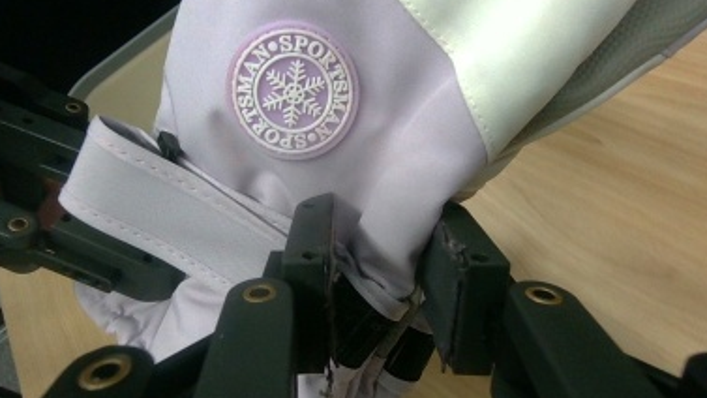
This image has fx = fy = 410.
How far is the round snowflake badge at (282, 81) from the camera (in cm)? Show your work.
Real size: about 2.7 cm
Edges: (247, 45), (339, 138)
Apparent size = sqrt((339 - 247)^2 + (138 - 45)^2) = 131 px
Distance = focal length * real size / apparent size = 410 * 2.7 / 131 = 8.5 cm
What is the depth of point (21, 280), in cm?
35.2
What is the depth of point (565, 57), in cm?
7.8
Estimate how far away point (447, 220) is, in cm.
8.9
